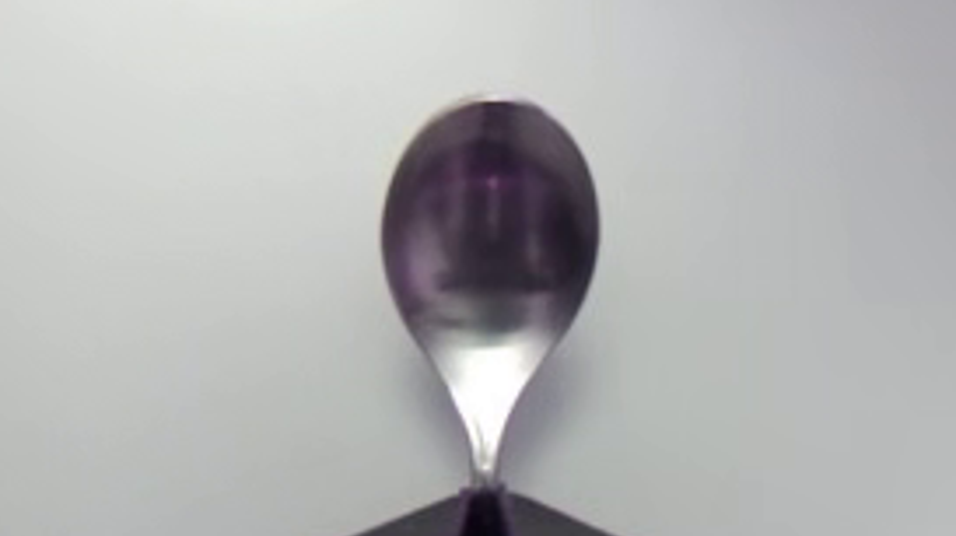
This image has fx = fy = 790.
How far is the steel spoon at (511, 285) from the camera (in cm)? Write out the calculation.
Real size ≈ 2.7 cm
Opposite edges: (390, 285), (590, 285)
Apparent size = 590 - 390 = 200 px
Depth = focal length × real size / apparent size = 790 × 2.7 / 200 = 10.7 cm
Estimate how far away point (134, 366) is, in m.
0.126
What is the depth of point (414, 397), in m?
0.131
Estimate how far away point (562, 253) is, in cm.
10.5
